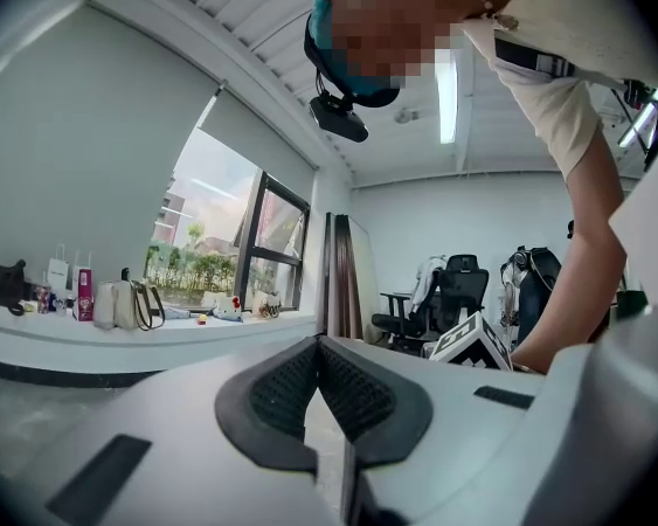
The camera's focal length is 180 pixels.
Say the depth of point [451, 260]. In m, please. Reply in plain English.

Point [451, 260] appears at a camera distance of 1.693m.

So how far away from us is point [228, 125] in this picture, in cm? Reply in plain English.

Point [228, 125] sits 130.4cm from the camera.

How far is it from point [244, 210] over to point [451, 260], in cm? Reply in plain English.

The real-world distance between point [244, 210] and point [451, 260] is approximately 230.2cm.

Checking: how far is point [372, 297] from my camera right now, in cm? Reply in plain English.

The distance from the camera to point [372, 297] is 272.8cm.

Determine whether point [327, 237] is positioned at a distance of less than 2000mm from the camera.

no

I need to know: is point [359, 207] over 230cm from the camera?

yes

